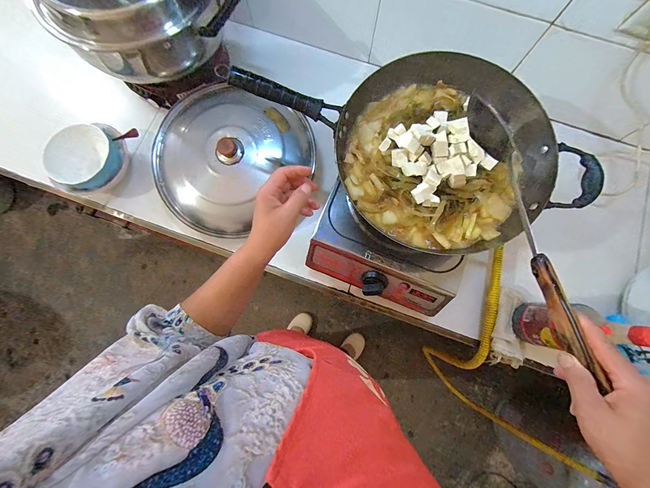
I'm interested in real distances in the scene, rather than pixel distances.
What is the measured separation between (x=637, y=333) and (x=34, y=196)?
2224 millimetres

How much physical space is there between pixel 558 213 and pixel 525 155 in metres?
0.326

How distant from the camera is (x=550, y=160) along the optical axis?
0.450 meters

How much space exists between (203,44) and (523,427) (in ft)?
5.523

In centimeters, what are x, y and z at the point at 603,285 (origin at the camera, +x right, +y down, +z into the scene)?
(62.4, 9.3, 63.3)

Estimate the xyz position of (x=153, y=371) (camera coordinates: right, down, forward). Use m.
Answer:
(-0.146, 0.109, 0.241)

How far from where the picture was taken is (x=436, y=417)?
1.277 m

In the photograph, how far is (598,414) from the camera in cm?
25.4

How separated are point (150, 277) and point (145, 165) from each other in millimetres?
997

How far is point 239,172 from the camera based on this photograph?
1.978ft

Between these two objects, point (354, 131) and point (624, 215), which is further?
point (624, 215)

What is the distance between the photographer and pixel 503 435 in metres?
1.203

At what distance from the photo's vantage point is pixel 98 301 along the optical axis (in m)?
1.461

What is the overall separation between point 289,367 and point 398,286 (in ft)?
1.077

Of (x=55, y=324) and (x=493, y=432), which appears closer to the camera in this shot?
(x=493, y=432)

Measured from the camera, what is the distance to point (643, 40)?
48.9cm

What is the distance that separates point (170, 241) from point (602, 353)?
1.617m

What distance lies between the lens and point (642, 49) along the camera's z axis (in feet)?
1.631

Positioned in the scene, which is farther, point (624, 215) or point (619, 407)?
point (624, 215)

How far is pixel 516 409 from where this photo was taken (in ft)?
3.929

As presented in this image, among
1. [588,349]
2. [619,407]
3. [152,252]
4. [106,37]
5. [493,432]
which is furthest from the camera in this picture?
[152,252]

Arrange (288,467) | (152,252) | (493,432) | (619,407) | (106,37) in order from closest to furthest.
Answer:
(288,467)
(619,407)
(106,37)
(493,432)
(152,252)

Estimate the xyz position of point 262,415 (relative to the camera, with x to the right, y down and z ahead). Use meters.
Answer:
(-0.049, 0.136, 0.224)
